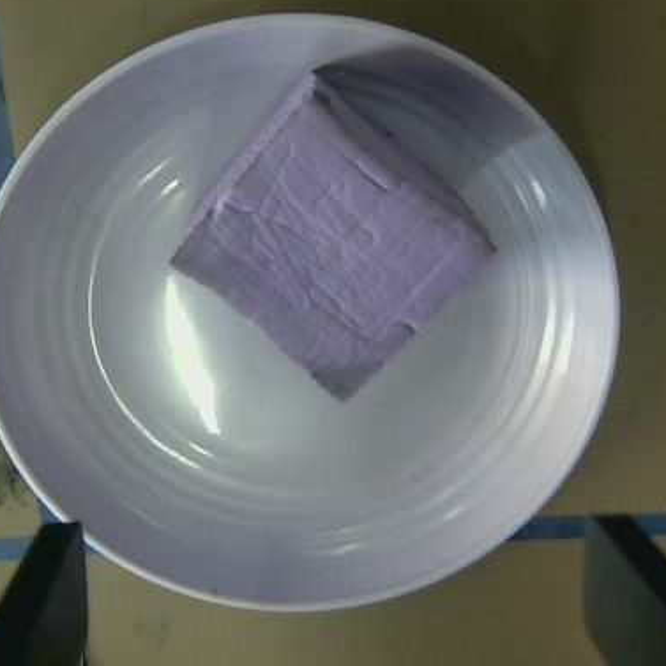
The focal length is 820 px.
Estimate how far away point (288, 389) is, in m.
0.28
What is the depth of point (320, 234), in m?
0.21
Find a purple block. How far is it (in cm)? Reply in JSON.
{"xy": [333, 242], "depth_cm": 21.4}
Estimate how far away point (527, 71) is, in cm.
25.2
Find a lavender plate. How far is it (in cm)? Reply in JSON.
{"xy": [85, 347], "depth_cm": 27.5}
